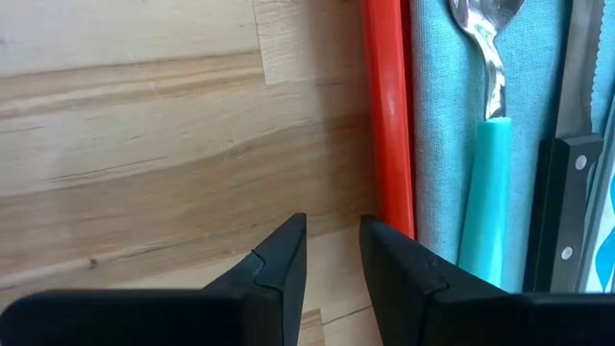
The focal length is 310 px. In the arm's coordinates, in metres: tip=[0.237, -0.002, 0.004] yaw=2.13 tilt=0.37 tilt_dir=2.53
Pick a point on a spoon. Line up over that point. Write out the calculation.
Spoon: pixel (485, 144)
Going straight down, the gripper lands at: (325, 219)
Offset right in the image ≈ 0.051 m
Offset up in the image ≈ 0.029 m
Image right, in the arm's axes = (cos(yaw), sin(yaw)) = (cos(2.13), sin(2.13)) = (-0.531, 0.848)
Image up, in the arm's axes = (-sin(yaw), cos(yaw)) = (-0.848, -0.531)
Move = offset right × image right + offset up × image up = 0.051 × (-0.531, 0.848) + 0.029 × (-0.848, -0.531) = (-0.052, 0.028) m
Target = tip + move = (0.237, -0.002) + (-0.052, 0.028) = (0.185, 0.026) m
Length of the move = √((-0.052)² + 0.028²) = 0.059 m
Lined up before the move (within 0.02 m)? 0.059 ≥ 0.02, so no
